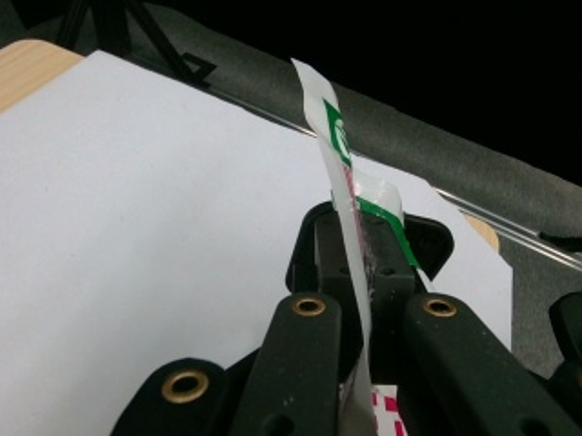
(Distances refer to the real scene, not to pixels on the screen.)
**how far is it the spot at 30,269 to the spot at 208,338**
0.140 metres

**Which is nearest the camera out of the spot at 97,307 and the spot at 510,329?**
The spot at 97,307

**At what distance from the camera does the spot at 30,269 appear?**
0.298 metres

**What is the Euclidean distance between the spot at 473,280 and the spot at 62,362?**
0.339 metres

**Quick one: depth of the spot at 62,362?**
0.265 metres

**what is distance of the spot at 208,338 to the camera**
0.291 metres

